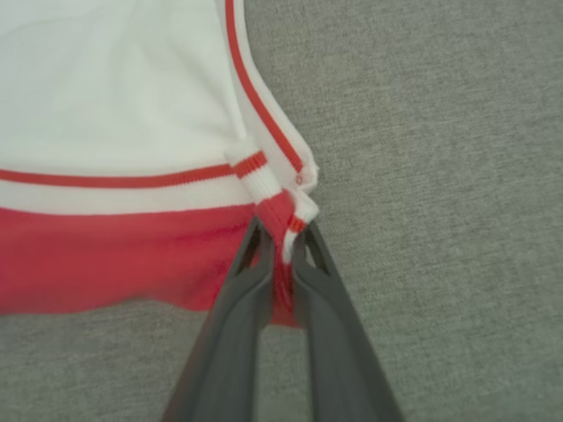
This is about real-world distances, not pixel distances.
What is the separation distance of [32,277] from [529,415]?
0.161m

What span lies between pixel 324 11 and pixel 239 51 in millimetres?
41

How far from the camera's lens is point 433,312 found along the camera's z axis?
0.376 ft

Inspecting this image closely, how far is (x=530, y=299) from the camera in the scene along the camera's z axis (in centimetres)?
11.5

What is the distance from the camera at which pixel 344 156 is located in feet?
0.417

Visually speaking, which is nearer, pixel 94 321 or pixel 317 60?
pixel 94 321

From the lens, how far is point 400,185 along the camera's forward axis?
12.4 cm

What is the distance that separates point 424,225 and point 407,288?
2.2cm

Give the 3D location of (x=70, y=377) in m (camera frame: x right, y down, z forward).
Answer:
(-0.067, 0.053, 0.113)

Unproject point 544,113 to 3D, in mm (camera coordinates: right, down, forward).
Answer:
(95, -35, 129)

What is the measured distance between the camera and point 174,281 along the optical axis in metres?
0.116

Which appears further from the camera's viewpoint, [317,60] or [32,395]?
[317,60]

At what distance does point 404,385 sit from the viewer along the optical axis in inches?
4.36

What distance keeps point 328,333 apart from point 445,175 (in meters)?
0.082

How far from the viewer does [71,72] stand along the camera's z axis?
0.424 ft

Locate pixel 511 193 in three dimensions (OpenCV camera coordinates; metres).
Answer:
(0.077, -0.006, 0.123)

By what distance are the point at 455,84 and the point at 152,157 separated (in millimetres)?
114

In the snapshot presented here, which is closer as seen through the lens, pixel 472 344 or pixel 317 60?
pixel 472 344

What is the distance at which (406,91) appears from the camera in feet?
0.437

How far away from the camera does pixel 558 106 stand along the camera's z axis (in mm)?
130

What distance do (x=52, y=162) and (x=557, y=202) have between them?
0.574 ft
